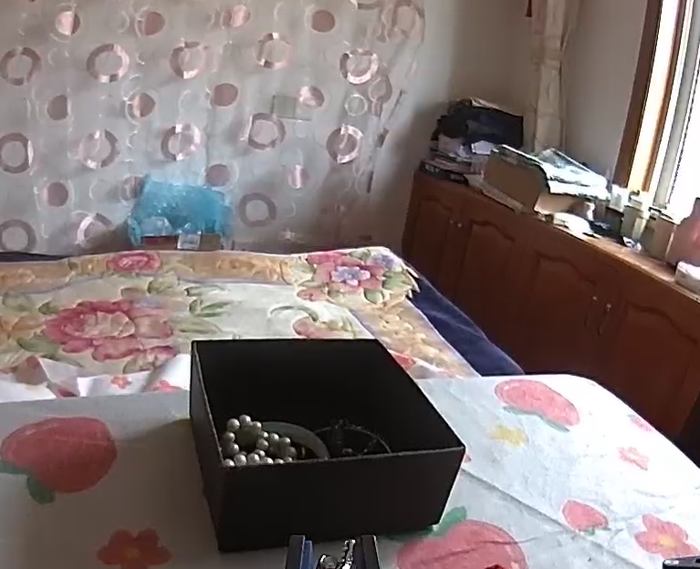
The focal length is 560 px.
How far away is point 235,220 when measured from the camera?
2177 millimetres

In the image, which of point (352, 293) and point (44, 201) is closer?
point (352, 293)

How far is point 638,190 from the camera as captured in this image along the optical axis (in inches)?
76.03

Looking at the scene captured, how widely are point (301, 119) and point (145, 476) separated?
2004 millimetres

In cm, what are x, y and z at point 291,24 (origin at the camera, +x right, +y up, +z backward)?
(-21.0, 101.5, -199.1)

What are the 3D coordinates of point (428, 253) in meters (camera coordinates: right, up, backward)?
(0.326, 0.133, -2.348)

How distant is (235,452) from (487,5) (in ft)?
8.117

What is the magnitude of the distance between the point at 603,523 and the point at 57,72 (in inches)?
81.19

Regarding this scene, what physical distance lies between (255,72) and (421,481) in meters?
2.013

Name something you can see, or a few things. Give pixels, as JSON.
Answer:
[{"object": "open black box", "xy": [325, 455]}]

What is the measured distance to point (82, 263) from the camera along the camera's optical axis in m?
1.324

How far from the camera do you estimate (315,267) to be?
4.967 feet

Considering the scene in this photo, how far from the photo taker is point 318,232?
7.522 feet

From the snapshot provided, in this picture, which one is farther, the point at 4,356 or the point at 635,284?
the point at 635,284

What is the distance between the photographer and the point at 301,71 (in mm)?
2075

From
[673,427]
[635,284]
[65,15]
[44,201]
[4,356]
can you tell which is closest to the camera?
[4,356]

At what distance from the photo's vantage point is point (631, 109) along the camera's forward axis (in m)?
1.871

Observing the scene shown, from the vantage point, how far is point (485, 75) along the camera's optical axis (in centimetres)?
237.4
